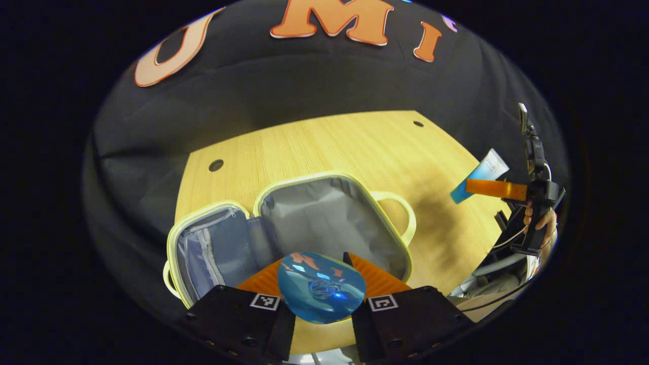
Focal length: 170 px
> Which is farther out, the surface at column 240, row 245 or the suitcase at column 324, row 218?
suitcase at column 324, row 218
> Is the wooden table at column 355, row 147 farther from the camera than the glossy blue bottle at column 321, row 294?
Yes
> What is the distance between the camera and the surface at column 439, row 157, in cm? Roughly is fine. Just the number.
51
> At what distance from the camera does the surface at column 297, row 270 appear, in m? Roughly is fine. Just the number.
0.08
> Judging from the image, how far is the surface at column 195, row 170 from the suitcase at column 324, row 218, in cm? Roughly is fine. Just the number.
51
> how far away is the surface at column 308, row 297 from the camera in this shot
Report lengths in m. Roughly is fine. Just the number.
0.07
